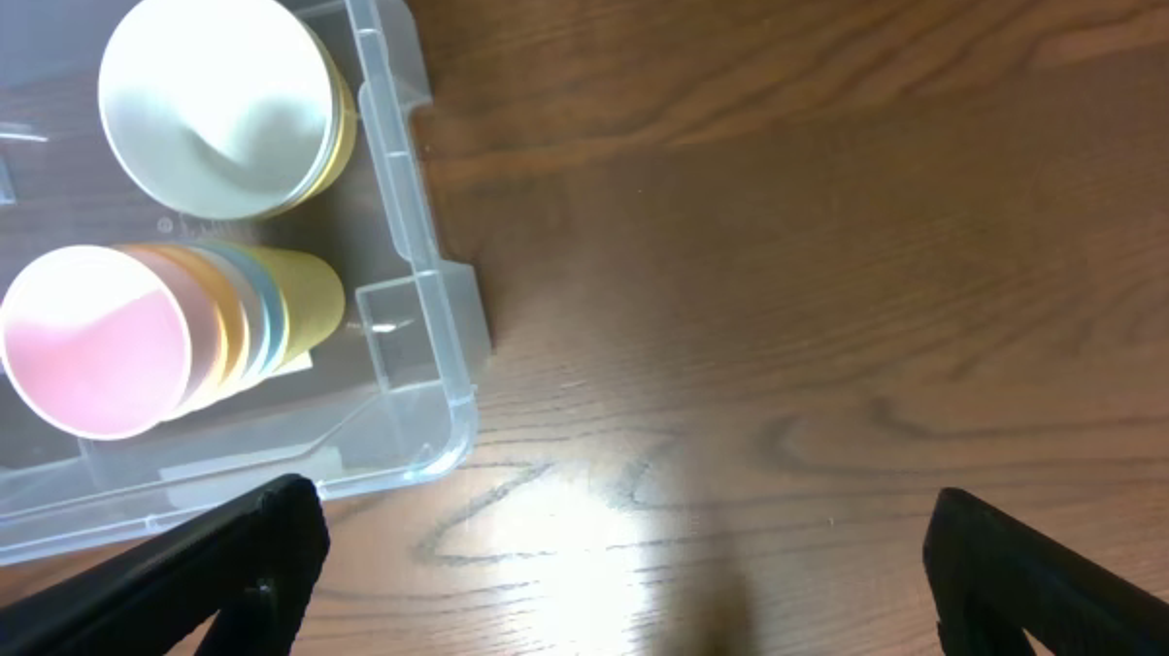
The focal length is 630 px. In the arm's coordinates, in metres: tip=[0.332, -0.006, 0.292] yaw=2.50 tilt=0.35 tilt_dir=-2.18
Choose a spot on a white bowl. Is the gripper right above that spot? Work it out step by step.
White bowl: at (218, 96)
Where the gripper would land: (624, 322)
Offset right in the image ~ -0.235 m
Offset up in the image ~ 0.134 m
Image right, in the arm's axes = (cos(yaw), sin(yaw)) = (cos(2.50), sin(2.50)) = (-0.801, 0.598)
Image up, in the arm's axes = (-sin(yaw), cos(yaw)) = (-0.598, -0.801)
Move = offset right * image right + offset up * image up = -0.235 * (-0.801, 0.598) + 0.134 * (-0.598, -0.801) = (0.108, -0.248) m
New position = tip + move = (0.332, -0.006) + (0.108, -0.248) = (0.440, -0.254) m
Length of the move = sqrt(0.108**2 + (-0.248)**2) = 0.270 m
Lined up (within 0.02 m)? 0.270 >= 0.02, so no
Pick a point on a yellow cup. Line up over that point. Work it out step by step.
Yellow cup: at (307, 284)
Where the gripper would land: (624, 322)
Offset right in the image ~ -0.173 m
Offset up in the image ~ 0.027 m
Image right, in the arm's axes = (cos(yaw), sin(yaw)) = (cos(2.50), sin(2.50)) = (-0.801, 0.598)
Image up, in the arm's axes = (-sin(yaw), cos(yaw)) = (-0.598, -0.801)
Move = offset right * image right + offset up * image up = -0.173 * (-0.801, 0.598) + 0.027 * (-0.598, -0.801) = (0.122, -0.125) m
New position = tip + move = (0.332, -0.006) + (0.122, -0.125) = (0.454, -0.131) m
Length of the move = sqrt(0.122**2 + (-0.125)**2) = 0.175 m
Lined up already (within 0.02 m)? 0.175 >= 0.02, so no
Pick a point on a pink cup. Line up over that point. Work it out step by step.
Pink cup: at (92, 317)
Where the gripper would land: (624, 322)
Offset right in the image ~ -0.208 m
Offset up in the image ~ 0.017 m
Image right, in the arm's axes = (cos(yaw), sin(yaw)) = (cos(2.50), sin(2.50)) = (-0.801, 0.598)
Image up, in the arm's axes = (-sin(yaw), cos(yaw)) = (-0.598, -0.801)
Move = offset right * image right + offset up * image up = -0.208 * (-0.801, 0.598) + 0.017 * (-0.598, -0.801) = (0.156, -0.138) m
New position = tip + move = (0.332, -0.006) + (0.156, -0.138) = (0.488, -0.144) m
Length of the move = sqrt(0.156**2 + (-0.138)**2) = 0.208 m
Lined up already (within 0.02 m)? 0.208 >= 0.02, so no
